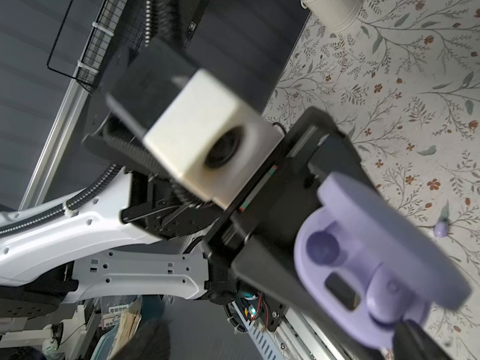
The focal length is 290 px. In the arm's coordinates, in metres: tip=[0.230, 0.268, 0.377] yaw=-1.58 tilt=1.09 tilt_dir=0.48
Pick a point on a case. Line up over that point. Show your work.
Case: pixel (358, 275)
Where the gripper would land: (340, 334)
Error right in the picture ≈ 0.010 m
Error up in the picture ≈ 0.020 m
Picture right, in the arm's axes = (cos(yaw), sin(yaw)) = (cos(-1.58), sin(-1.58)) = (-0.009, -1.000)
Picture up, in the arm's axes = (-sin(yaw), cos(yaw)) = (1.000, -0.009)
Move = error right · picture right + error up · picture up = 0.010 · (-0.009, -1.000) + 0.020 · (1.000, -0.009) = (0.020, -0.010) m
Target = tip + move = (0.230, 0.268) + (0.020, -0.010) = (0.250, 0.258) m
Length of the move = √(0.020² + (-0.010)²) = 0.022 m
Lined up before moving (within 0.02 m)? 0.022 ≥ 0.02, so no
